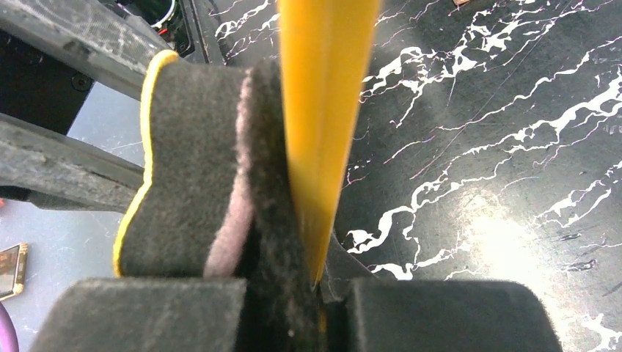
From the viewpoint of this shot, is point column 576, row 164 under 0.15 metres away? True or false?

false

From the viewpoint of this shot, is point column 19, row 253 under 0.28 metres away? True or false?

false

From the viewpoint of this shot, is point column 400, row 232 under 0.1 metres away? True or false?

false

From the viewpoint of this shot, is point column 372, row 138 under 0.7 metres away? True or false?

true

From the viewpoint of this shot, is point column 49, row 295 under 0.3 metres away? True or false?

false

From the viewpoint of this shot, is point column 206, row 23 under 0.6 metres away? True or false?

true

